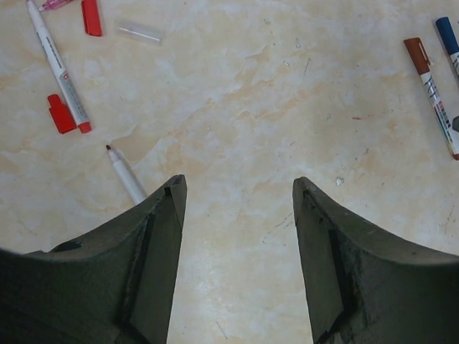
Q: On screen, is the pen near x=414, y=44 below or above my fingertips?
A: Above.
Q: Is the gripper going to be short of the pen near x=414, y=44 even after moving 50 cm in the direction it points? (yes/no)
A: No.
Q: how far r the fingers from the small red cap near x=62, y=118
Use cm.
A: ~20.6 cm.
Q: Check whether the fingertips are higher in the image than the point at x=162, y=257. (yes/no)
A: Yes.
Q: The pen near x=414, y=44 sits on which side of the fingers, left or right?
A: Right.
